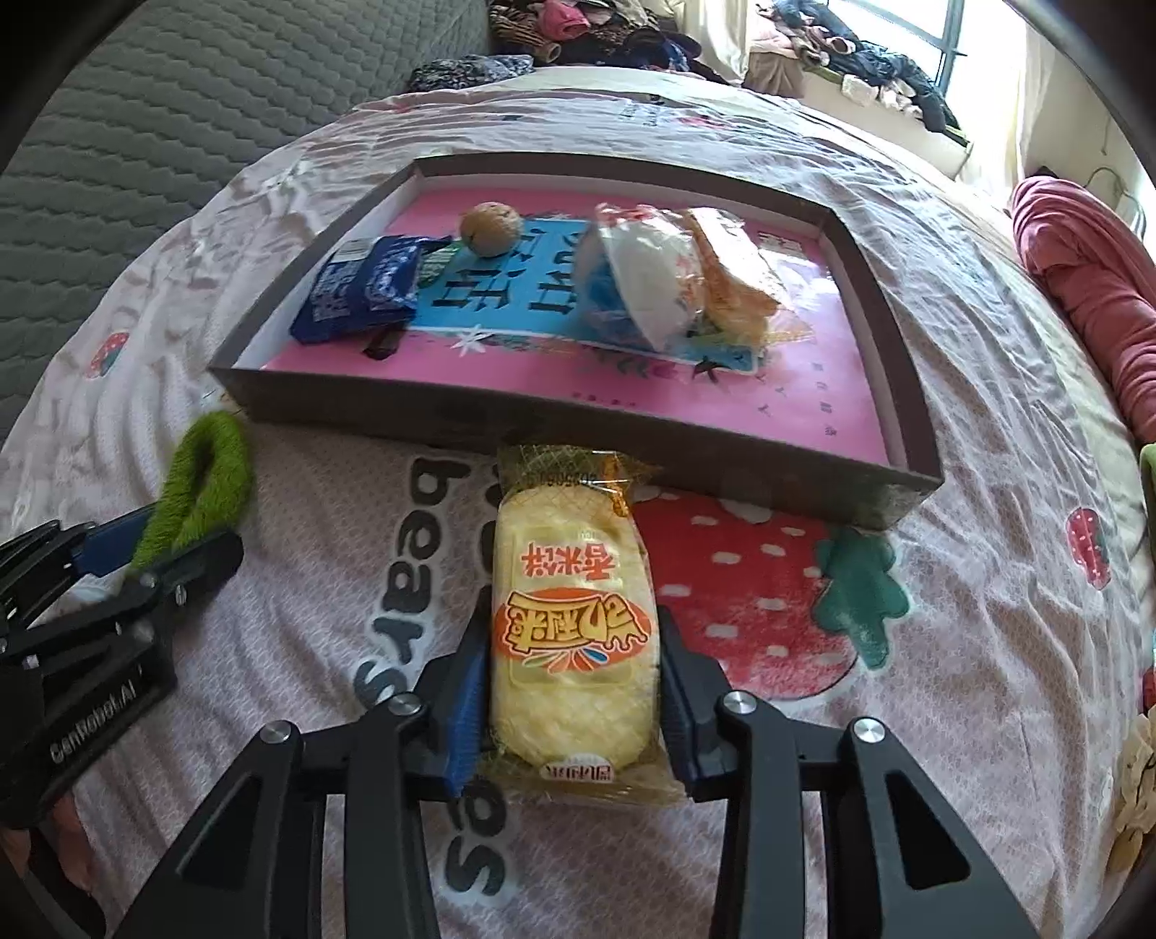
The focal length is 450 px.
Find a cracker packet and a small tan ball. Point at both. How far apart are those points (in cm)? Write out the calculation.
Cracker packet: at (576, 617), depth ≈ 9.2 cm
Small tan ball: at (491, 226), depth ≈ 17.9 cm
Difference in the image plane ≈ 16.1 cm
Depth difference = 17.9 - 9.2 = 8.7 cm
Total distance = √(difference in the image plane² + depth difference²) = √(16.1² + 8.7²) = 18.3 cm
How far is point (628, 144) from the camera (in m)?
0.279
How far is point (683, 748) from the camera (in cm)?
6.8
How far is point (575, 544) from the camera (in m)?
0.101
